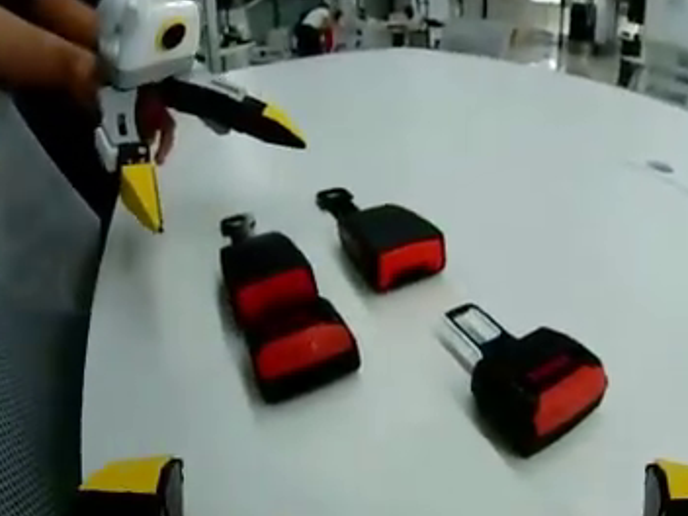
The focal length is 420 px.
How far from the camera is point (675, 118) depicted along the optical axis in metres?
0.64

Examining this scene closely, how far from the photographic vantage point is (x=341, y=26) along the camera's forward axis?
16.550ft

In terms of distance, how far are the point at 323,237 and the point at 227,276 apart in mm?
104

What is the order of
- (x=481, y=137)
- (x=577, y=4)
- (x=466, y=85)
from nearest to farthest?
(x=481, y=137) → (x=466, y=85) → (x=577, y=4)

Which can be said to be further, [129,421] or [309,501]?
[129,421]

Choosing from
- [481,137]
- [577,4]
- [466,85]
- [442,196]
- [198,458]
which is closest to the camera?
[198,458]

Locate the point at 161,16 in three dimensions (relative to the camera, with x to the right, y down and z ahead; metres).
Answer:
(-0.140, -0.175, 0.247)

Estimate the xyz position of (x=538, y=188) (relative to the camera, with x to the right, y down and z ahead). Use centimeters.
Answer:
(18.4, -6.7, 36.0)

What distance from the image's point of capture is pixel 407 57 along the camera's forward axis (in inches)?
51.33

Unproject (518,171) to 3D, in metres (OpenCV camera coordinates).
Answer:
(0.181, -0.093, 0.401)

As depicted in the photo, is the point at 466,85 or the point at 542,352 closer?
the point at 542,352

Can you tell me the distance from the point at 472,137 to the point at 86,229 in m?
0.46

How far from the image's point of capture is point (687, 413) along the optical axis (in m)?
0.14

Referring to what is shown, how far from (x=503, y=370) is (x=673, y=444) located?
0.318ft

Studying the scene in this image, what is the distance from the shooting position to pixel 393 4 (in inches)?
214.50

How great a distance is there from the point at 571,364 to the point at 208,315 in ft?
0.68

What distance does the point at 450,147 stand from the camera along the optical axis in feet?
1.54

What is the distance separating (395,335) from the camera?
0.731 feet

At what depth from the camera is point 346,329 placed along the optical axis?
0.637ft

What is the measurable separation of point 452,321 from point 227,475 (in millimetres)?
134

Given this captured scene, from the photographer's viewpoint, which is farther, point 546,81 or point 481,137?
point 546,81

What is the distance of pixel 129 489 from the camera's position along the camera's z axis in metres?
0.09
